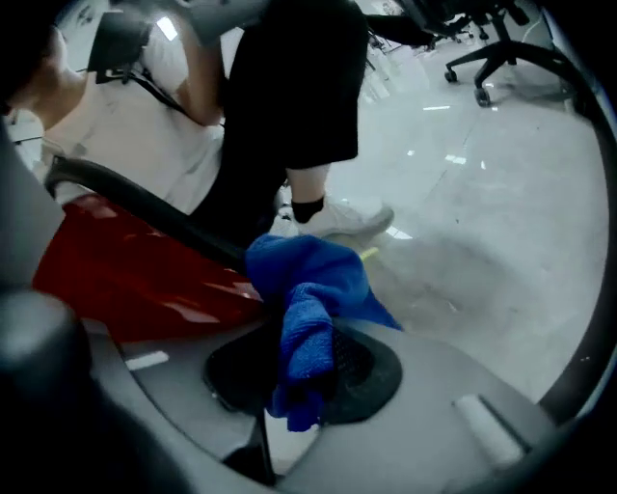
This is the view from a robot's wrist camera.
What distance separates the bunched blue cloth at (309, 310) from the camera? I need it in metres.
It's about 0.085 metres away.
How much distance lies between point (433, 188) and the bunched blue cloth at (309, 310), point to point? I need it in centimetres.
Roughly 37.7 centimetres.
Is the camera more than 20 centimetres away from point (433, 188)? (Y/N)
Y
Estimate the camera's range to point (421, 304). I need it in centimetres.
Somewhere near 19.3 centimetres.
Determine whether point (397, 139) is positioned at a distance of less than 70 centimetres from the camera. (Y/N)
Y
